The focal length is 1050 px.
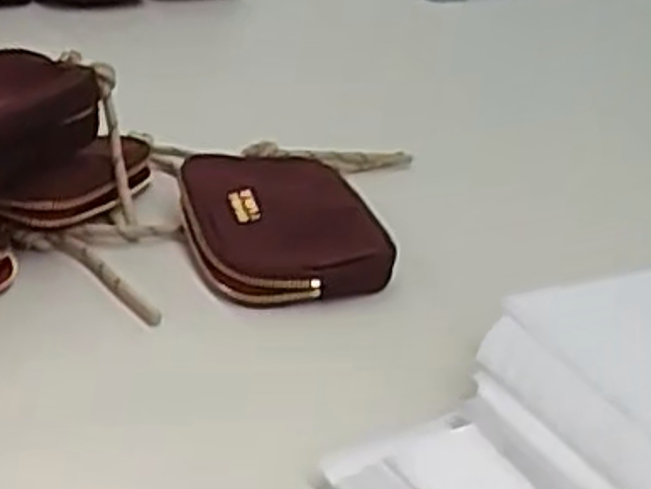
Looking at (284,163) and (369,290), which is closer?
(369,290)

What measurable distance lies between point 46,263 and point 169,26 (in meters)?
0.443

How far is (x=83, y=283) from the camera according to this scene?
1.558ft

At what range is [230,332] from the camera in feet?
1.488

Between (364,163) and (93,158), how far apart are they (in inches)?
6.29

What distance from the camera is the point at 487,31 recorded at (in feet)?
3.149

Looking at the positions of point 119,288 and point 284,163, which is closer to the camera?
point 119,288

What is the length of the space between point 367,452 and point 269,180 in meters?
0.206

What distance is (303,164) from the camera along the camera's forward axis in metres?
0.562

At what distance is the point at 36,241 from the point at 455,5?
1.926ft

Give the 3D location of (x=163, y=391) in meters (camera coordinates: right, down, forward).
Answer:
(-0.064, 0.058, 0.415)

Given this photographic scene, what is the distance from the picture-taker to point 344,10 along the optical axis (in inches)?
37.63

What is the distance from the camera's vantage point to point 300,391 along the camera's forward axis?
0.418 m

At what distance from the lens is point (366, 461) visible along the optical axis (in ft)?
1.203

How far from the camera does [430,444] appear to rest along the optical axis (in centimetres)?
37.7

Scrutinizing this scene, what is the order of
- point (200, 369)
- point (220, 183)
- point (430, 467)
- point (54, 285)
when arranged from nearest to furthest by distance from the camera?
point (430, 467) → point (200, 369) → point (54, 285) → point (220, 183)

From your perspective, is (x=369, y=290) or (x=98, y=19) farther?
(x=98, y=19)

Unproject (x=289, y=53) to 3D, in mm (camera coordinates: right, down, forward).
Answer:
(-32, -171, 942)

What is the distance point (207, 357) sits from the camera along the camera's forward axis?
1.431 ft

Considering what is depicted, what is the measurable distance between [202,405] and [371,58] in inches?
24.04

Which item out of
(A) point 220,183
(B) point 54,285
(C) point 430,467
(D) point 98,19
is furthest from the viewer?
(D) point 98,19

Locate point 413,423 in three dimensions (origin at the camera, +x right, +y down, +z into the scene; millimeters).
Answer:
(32, 66, 390)

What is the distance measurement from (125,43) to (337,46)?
0.199 metres
